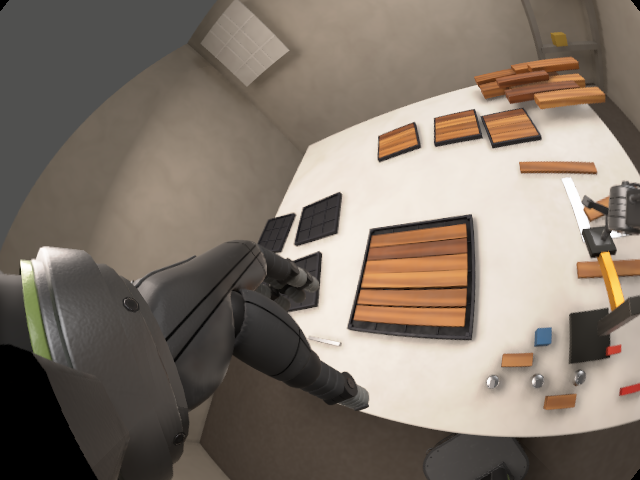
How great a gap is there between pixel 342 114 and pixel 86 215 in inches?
126.38

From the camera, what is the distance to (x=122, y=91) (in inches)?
63.05

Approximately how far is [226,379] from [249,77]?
356.0cm

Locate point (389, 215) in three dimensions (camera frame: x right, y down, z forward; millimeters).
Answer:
(309, -109, 1020)

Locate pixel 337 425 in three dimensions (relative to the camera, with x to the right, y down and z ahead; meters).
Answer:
(0.120, 1.268, 1.272)

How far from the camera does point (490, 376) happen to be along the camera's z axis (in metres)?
0.427

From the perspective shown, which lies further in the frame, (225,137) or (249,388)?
(225,137)

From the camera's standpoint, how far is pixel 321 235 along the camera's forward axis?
120.2cm

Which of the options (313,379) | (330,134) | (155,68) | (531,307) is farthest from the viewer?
(330,134)

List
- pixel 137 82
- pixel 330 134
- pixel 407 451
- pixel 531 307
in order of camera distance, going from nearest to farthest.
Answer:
pixel 531 307, pixel 407 451, pixel 137 82, pixel 330 134

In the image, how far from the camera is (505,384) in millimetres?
413

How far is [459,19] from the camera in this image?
4.278ft

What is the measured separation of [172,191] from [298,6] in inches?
96.35

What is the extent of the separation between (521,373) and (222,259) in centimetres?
74.6

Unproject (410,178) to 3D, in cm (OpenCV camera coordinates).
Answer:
(43.4, -29.5, 105.5)

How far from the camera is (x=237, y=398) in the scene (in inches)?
75.82

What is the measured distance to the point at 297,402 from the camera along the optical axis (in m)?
1.555

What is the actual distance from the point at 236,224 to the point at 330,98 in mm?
2007

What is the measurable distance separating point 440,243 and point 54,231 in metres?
2.825

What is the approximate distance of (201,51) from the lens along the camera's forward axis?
2.276m

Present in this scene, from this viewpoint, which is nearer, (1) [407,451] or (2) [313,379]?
(2) [313,379]

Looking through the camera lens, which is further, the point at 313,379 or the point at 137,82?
the point at 137,82

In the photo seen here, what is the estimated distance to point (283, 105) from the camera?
2.962 meters
